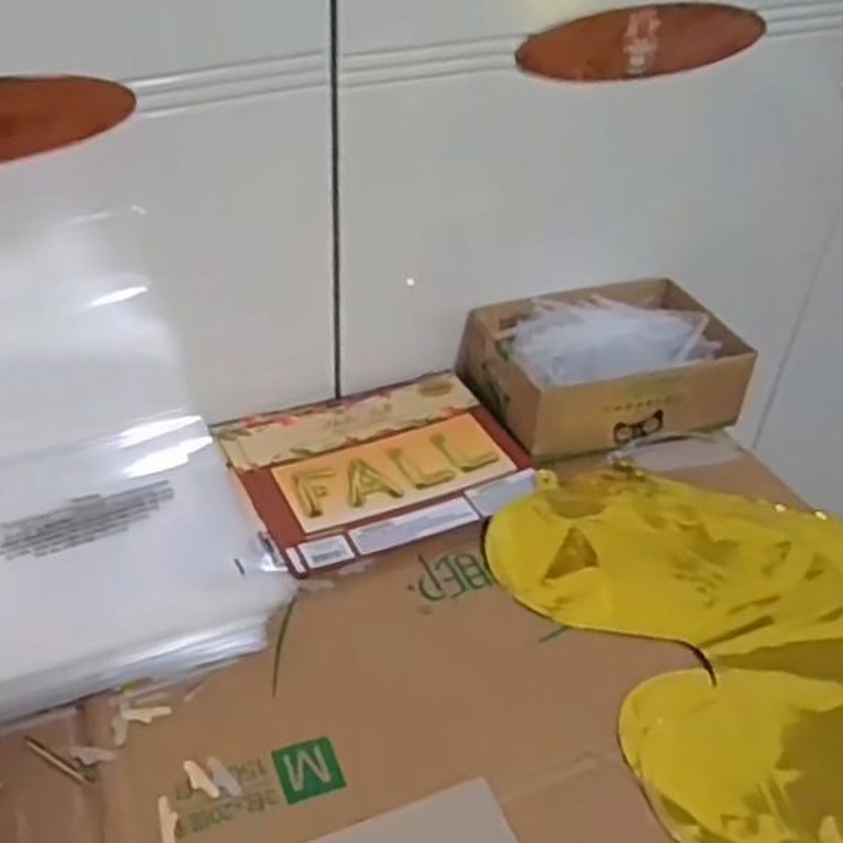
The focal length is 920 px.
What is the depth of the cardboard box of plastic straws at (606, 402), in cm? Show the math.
Endpoints: (479, 399), (752, 346)
Actual span ≈ 22.0 cm
Span in pixels = √((752 - 479)² + (399 - 346)²) = 278 px
Depth = focal length × actual span / span in pixels = 920 × 22.0 / 278 = 72.8 cm
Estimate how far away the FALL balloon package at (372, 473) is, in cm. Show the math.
Endpoints: (249, 510), (505, 430)
Actual span ≈ 20.1 cm
Span in pixels = √((505 - 249)² + (510 - 430)²) = 268 px
Depth = focal length × actual span / span in pixels = 920 × 20.1 / 268 = 69.0 cm
